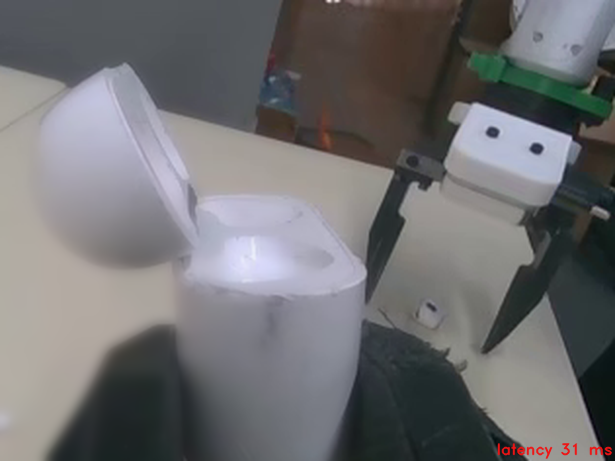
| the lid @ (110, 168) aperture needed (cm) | 1.6 |
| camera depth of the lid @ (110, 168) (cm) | 7.5 |
